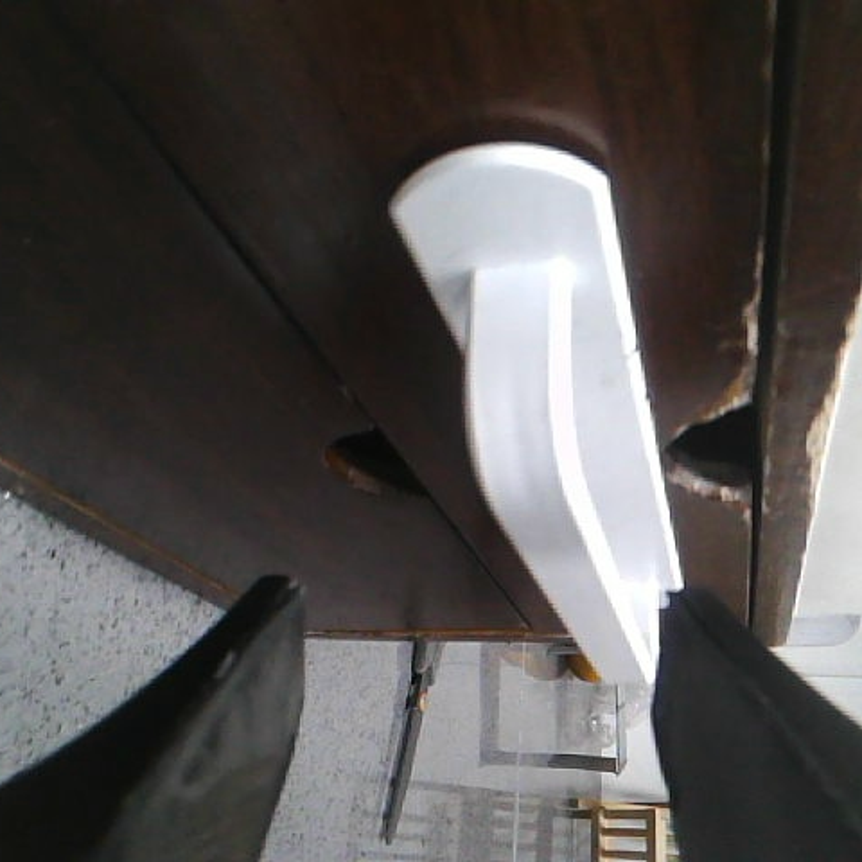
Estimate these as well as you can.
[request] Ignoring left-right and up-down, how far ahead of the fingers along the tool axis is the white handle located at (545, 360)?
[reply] around 0.8 inches
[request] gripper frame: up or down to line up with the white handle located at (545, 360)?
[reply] up
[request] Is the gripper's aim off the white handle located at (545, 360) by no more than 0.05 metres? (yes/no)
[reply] yes
